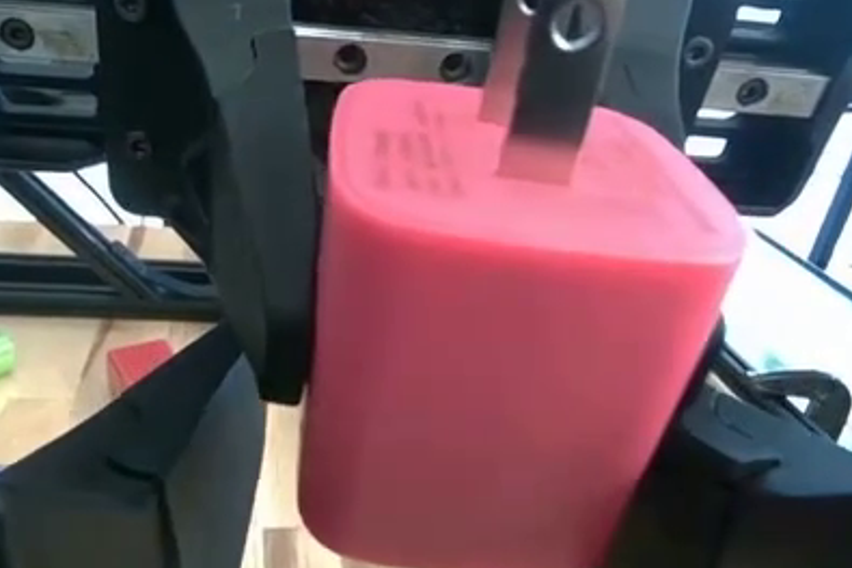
Operator: What's the depth to the red block seen at (139, 353) in inches? No need to be exact.
Robot: approx. 20 in
Operator: If I wanted my jaws lined up with the red block seen at (139, 353), how far would I slide sideways in inches? No need to be exact.
Robot: left by 6 in
Operator: Estimate the vertical offset, in the gripper's frame, from the end-effector axis to the red block seen at (139, 353). Measure in inches. No need to be exact.
Robot: down by 9 in
